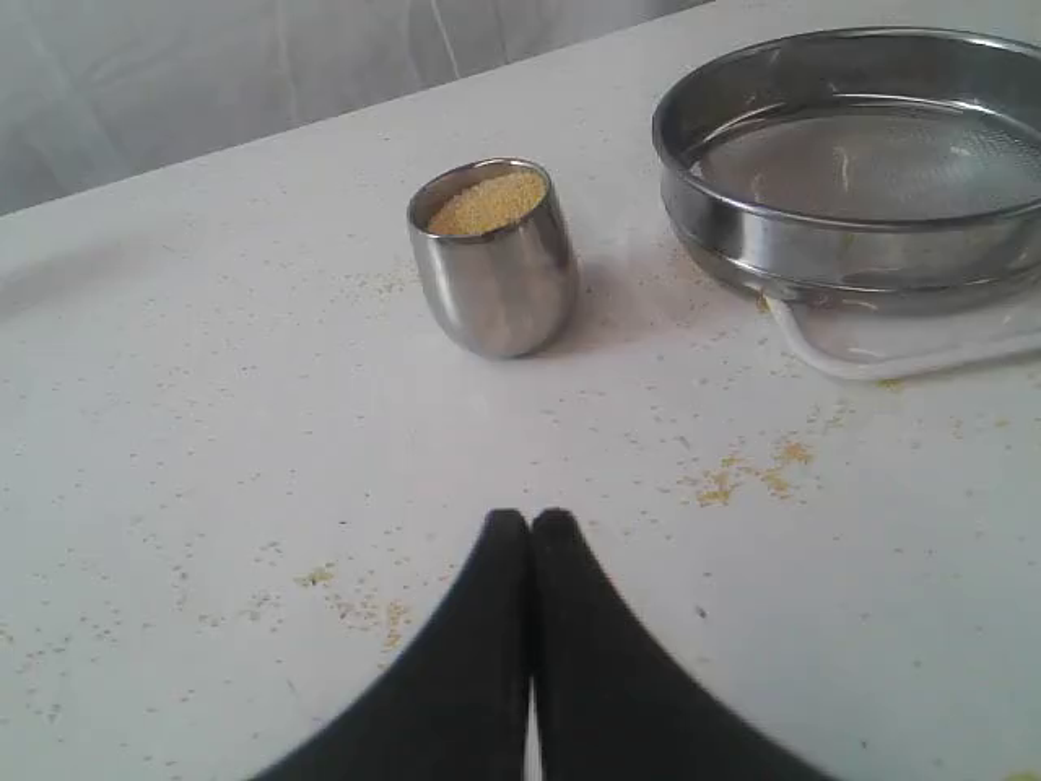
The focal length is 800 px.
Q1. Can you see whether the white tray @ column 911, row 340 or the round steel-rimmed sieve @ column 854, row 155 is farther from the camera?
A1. The round steel-rimmed sieve is the farther one.

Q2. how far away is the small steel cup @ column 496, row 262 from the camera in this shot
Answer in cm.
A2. I'd estimate 33.4 cm.

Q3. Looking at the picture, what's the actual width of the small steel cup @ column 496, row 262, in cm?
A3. Close to 6.7 cm.

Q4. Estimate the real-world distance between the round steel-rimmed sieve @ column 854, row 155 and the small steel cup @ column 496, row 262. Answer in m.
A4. Just about 0.240 m.

